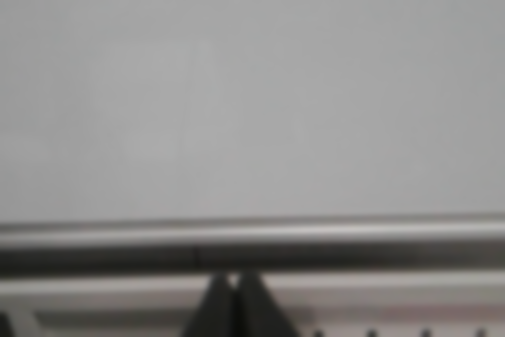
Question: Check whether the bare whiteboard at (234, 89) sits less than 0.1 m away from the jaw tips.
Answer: Nope

